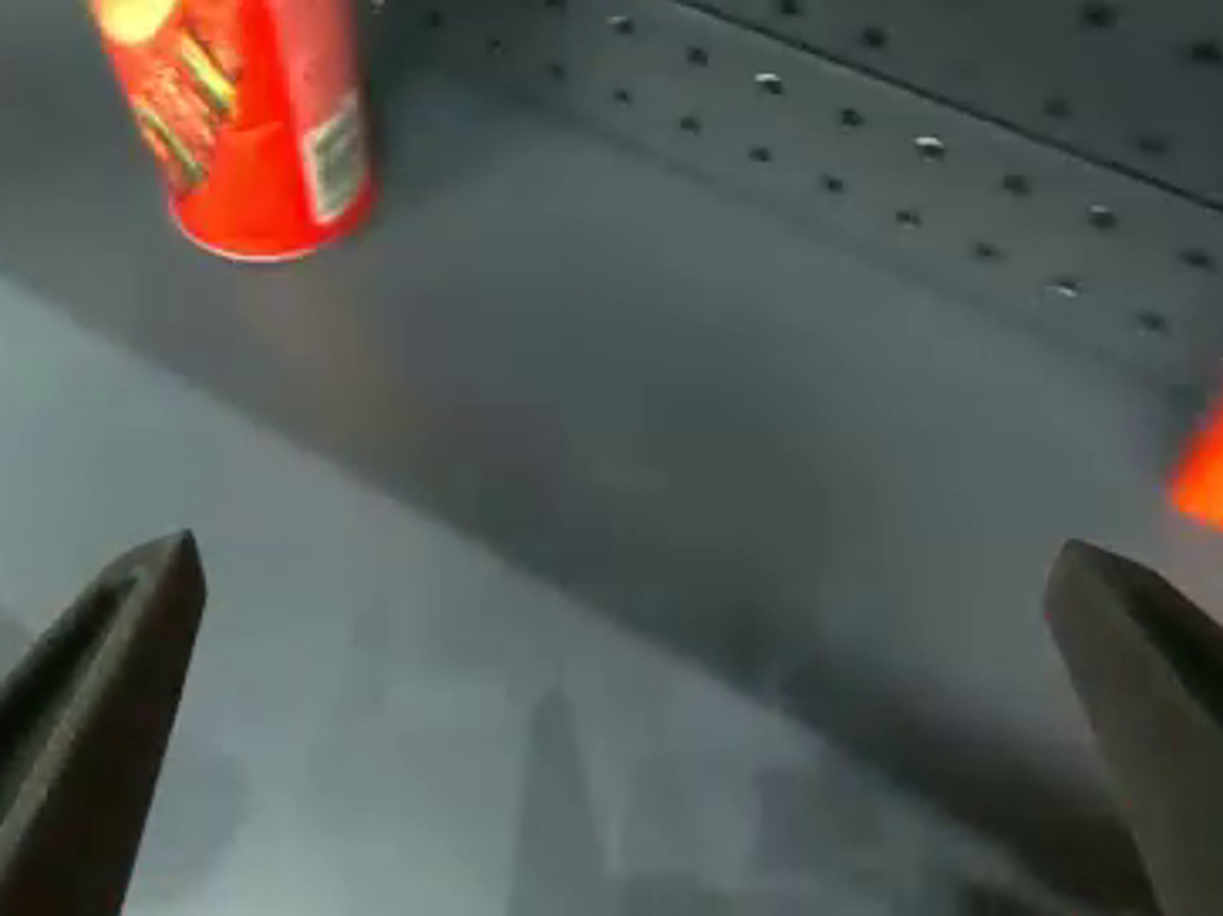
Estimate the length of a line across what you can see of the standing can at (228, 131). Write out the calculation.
True size ≈ 6.7 cm
Edges: (139, 131), (372, 131)
Apparent size = 372 − 139 = 233 px
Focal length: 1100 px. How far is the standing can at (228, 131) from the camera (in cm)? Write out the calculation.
Depth = focal length × true size ÷ apparent size = 1100 × 6.7 ÷ 233 = 31.6 cm
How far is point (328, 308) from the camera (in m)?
0.349
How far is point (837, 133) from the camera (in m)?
0.329
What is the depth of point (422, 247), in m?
0.359
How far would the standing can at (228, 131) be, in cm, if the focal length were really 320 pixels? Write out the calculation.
Depth = focal length × true size ÷ apparent size = 320 × 6.7 ÷ 233 = 9.2 cm
